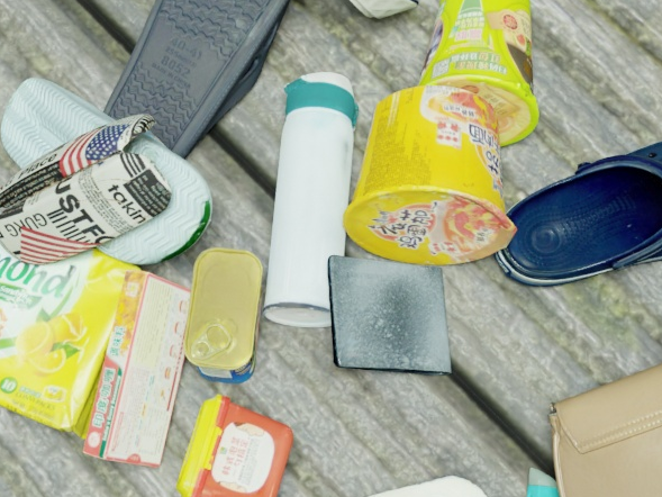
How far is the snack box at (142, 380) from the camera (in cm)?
86.6
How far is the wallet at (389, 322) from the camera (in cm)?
87.5
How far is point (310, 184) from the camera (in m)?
0.873
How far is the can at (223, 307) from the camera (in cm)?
87.8
